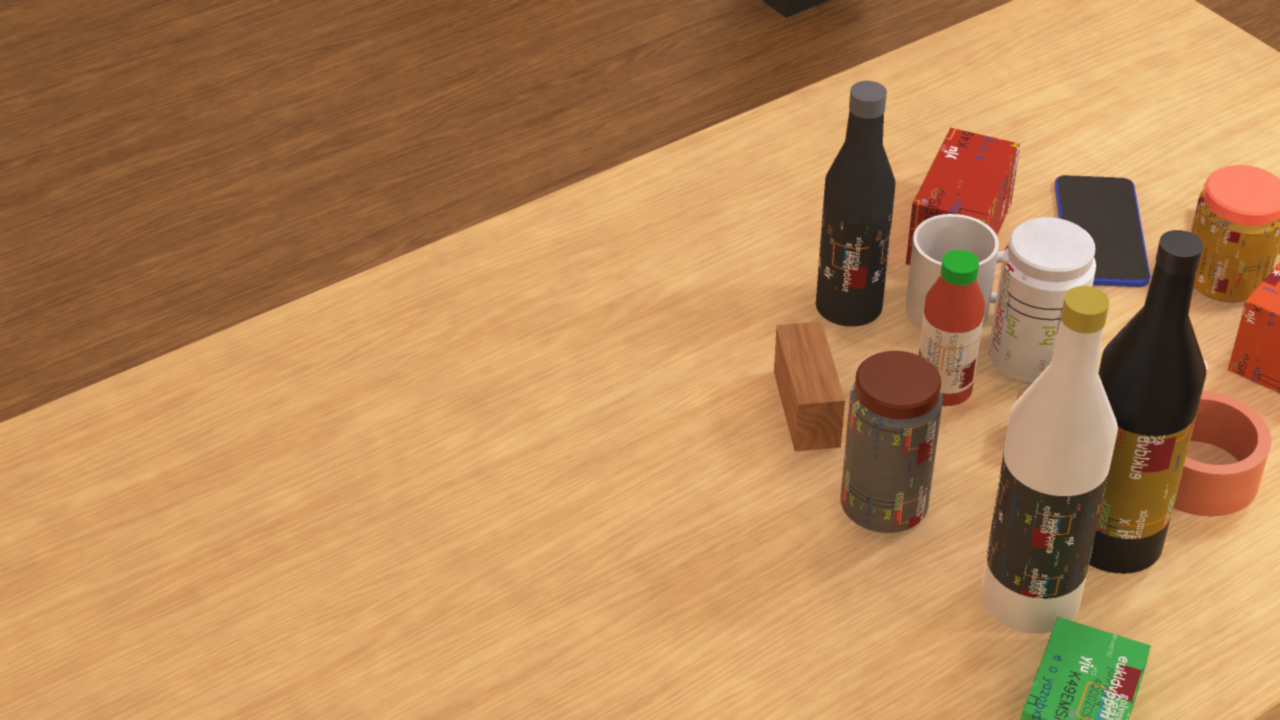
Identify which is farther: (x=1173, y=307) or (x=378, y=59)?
(x=378, y=59)

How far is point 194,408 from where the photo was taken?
1.771 metres

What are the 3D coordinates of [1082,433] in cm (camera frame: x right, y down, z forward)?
(30.8, 5.1, 145.9)

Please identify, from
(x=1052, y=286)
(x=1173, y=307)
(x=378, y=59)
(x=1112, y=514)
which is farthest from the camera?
(x=378, y=59)

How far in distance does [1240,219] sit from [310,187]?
1.664 m

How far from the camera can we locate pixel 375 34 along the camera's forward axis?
3429mm

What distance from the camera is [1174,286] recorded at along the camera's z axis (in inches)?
57.81

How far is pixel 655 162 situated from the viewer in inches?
79.84

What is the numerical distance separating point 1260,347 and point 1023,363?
0.200 meters

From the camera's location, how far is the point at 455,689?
154.9 cm

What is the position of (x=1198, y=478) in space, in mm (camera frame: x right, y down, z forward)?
(442, 94, 1656)

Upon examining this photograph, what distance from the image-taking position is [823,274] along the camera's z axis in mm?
1831

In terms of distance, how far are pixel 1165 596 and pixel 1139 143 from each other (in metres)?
0.593

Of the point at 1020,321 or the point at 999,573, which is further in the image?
the point at 1020,321

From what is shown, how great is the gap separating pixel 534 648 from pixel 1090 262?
0.558 m

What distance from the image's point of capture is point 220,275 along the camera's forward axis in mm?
2975

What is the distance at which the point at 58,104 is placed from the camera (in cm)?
328.2
